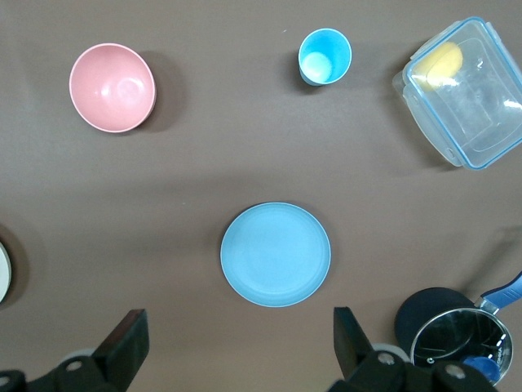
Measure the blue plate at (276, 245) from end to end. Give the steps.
Real span ≈ 19.9 cm
Endpoints: (221, 254), (329, 254)
Span in pixels = 329 - 221 = 108 px
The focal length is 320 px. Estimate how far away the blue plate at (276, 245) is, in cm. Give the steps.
Depth = focal length · real span / span in pixels = 320 · 19.9 / 108 = 59.0 cm
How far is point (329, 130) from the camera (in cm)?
55.1
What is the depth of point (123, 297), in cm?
61.3
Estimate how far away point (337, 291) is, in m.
0.603
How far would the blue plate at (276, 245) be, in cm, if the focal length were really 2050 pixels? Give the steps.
Depth = focal length · real span / span in pixels = 2050 · 19.9 / 108 = 377.7 cm
